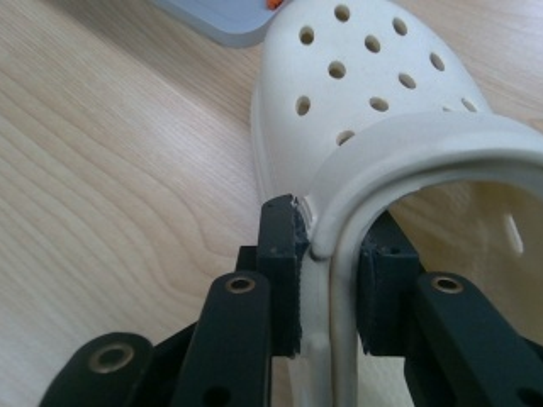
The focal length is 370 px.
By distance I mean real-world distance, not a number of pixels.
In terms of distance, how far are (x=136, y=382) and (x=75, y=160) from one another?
7.73 inches

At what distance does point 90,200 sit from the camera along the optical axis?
208mm

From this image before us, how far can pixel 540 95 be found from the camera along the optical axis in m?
0.211

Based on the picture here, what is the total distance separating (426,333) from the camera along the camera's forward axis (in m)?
0.065

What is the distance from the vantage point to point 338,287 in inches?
3.33

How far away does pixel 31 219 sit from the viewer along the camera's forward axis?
207 mm

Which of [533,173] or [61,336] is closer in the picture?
[533,173]

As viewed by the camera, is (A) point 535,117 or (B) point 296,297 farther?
(A) point 535,117

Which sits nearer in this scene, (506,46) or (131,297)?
(131,297)

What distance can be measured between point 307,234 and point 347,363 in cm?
3.1

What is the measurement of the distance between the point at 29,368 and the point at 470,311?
203 mm

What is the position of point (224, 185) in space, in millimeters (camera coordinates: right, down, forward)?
(-25, -10, 204)

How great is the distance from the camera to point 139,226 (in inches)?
7.90

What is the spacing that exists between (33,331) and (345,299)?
0.577 feet

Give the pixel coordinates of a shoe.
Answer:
[403, 128]

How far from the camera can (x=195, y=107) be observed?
0.223 m

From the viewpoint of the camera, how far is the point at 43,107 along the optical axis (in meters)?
0.232

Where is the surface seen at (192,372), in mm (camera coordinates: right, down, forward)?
(-11, 24, 53)
